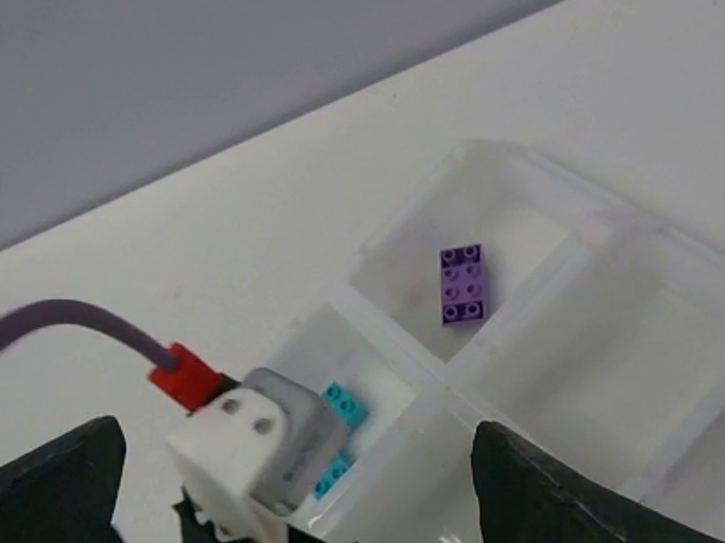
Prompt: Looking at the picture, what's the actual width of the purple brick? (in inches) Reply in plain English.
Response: About 1.2 inches across.

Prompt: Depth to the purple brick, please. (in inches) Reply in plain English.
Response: Approximately 20.2 inches.

